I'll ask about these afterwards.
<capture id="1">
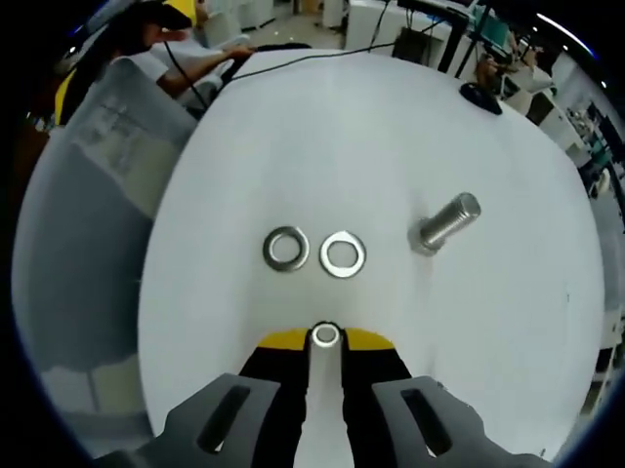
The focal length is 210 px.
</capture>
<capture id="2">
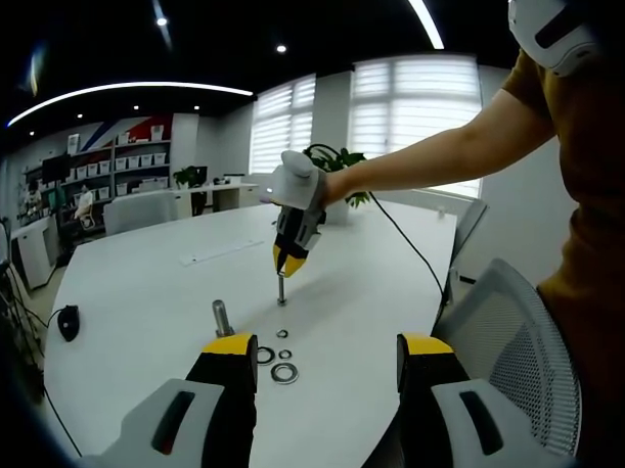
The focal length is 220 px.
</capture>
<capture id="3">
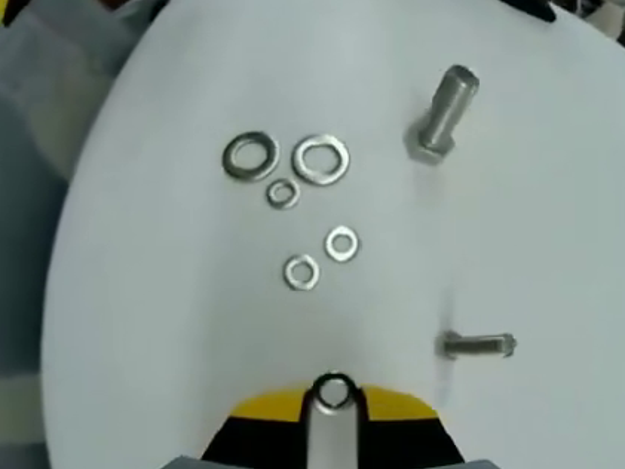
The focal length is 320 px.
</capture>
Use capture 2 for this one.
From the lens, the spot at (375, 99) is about 2.309 m away.
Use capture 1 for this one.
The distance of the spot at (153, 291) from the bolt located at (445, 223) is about 0.243 m.
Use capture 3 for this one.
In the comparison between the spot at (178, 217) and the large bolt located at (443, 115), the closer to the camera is the large bolt located at (443, 115).
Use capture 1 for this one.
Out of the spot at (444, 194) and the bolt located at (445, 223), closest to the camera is the bolt located at (445, 223).
